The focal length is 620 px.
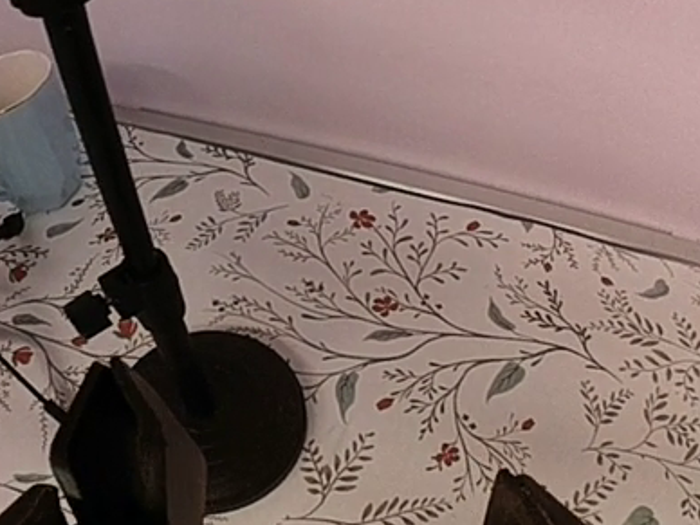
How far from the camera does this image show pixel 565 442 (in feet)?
1.087

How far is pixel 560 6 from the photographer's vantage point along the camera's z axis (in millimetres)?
350

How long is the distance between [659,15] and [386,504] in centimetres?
32.6

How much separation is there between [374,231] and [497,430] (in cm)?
16.4

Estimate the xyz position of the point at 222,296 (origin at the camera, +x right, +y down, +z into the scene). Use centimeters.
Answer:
(-8.3, 2.3, 39.5)

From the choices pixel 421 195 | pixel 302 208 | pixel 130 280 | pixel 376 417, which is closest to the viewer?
pixel 130 280

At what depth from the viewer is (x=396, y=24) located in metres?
0.399

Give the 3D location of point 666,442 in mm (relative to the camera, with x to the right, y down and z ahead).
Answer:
(191, 110, 328)

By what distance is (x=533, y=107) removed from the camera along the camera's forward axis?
16.27 inches

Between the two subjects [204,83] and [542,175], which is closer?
[542,175]

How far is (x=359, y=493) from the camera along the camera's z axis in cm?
31.5

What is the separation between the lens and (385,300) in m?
0.394

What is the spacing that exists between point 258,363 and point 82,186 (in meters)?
0.229

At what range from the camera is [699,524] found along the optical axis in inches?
11.59

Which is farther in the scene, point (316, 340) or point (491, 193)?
point (491, 193)

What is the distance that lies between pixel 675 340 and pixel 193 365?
0.303 meters

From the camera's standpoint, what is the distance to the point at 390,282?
1.321 ft

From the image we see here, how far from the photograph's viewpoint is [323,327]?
1.252 ft

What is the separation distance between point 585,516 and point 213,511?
0.199 meters

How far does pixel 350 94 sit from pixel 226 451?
0.916 ft

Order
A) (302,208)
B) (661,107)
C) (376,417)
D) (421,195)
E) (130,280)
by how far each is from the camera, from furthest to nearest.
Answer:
(421,195)
(302,208)
(661,107)
(376,417)
(130,280)

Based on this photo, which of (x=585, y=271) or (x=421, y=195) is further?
(x=421, y=195)

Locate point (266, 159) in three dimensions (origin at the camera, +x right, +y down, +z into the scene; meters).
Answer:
(-0.067, -0.082, 0.483)
